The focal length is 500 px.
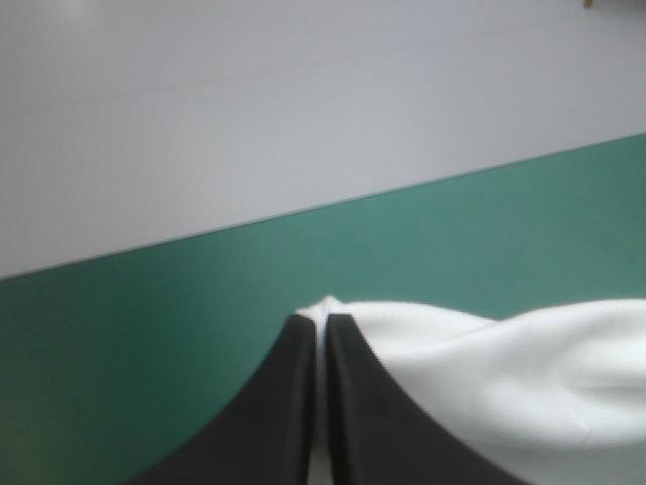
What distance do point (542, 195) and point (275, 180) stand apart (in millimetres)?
342

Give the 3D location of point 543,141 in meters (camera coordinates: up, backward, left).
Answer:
(0.108, -0.719, -0.321)

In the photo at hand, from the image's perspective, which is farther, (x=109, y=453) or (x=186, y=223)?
(x=186, y=223)

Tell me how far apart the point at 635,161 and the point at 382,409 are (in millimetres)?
749

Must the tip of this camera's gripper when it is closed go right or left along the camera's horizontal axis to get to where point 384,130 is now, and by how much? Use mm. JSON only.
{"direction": "right", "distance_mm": 93}

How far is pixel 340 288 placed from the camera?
53.9 centimetres

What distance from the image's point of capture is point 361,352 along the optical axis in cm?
9.6

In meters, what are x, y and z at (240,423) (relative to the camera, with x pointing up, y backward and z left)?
(-0.030, -0.073, 0.011)

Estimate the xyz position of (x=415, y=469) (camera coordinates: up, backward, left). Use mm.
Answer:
(-30, -61, -12)

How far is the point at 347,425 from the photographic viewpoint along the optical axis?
0.07 meters

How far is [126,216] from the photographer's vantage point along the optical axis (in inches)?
23.28

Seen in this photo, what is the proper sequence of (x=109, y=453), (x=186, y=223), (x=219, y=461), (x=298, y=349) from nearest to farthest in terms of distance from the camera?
(x=219, y=461)
(x=298, y=349)
(x=109, y=453)
(x=186, y=223)

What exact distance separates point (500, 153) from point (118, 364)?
54.5cm

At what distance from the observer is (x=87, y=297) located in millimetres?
528

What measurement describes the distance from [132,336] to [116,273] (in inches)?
3.38

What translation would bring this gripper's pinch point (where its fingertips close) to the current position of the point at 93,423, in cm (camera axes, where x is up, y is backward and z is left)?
(-14.8, -31.8, 19.7)

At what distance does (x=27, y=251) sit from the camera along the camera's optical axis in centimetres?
55.7

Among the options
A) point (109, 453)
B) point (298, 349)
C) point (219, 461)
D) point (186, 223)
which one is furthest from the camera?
point (186, 223)

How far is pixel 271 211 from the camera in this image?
2.001 ft

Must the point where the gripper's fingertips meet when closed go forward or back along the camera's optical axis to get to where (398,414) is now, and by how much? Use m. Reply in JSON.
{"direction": "back", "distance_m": 0.045}

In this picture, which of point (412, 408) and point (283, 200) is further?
point (283, 200)

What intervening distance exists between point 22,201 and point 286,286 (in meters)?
0.33

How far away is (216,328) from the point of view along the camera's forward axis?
502mm

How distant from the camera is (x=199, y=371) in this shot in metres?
0.47

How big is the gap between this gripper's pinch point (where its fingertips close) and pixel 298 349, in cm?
2.5

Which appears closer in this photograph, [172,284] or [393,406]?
[393,406]

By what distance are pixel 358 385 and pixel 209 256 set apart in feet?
1.64
